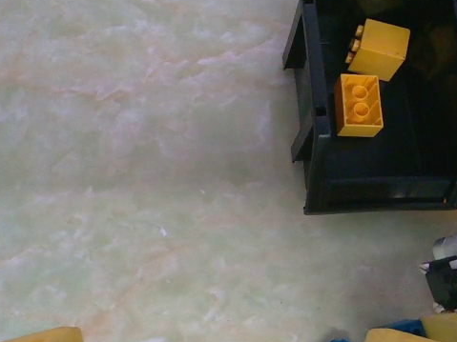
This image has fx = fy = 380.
[request] Imagine wiping the image blank with a sideways stroke beginning at the left border. Does the yellow-orange lego at pixel [356, 91] vanish ahead of the centre point?
[reply] No.
[request] In photo terms, if a rope tied to the black rectangular plastic bin at pixel [422, 164] is pulled leftwards, does the black rectangular plastic bin at pixel [422, 164] move away from the centre or toward the centre?
[reply] Toward the centre.
[request] As a diptych made by cutting this image in two, which panel omits the yellow-orange lego at pixel [356, 91], right or left?
[reply] Left.
